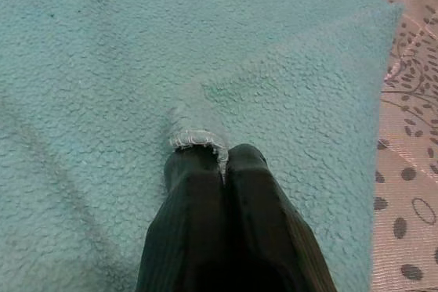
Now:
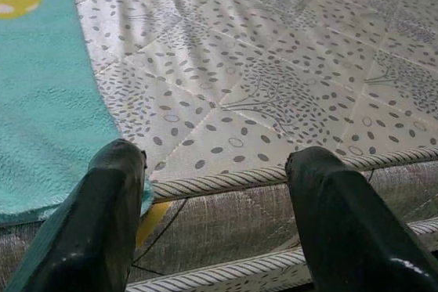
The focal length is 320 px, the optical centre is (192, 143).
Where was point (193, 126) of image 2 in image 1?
out of view
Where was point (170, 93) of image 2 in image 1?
out of view
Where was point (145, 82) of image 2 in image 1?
out of view
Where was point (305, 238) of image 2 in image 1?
on the gripper
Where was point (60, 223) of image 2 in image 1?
on the gripper
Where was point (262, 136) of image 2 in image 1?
out of view
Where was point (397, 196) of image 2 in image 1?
out of view
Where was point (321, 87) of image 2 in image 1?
out of view
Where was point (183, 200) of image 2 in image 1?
out of view
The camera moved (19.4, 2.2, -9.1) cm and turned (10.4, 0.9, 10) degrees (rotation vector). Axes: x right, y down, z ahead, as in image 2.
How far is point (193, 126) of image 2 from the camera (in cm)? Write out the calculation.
In image 1: out of view, so can't triangulate
Depth by eye ≈ 24.2 cm
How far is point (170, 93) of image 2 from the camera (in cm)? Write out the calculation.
In image 1: out of view, so can't triangulate
Depth by eye ≈ 26.4 cm
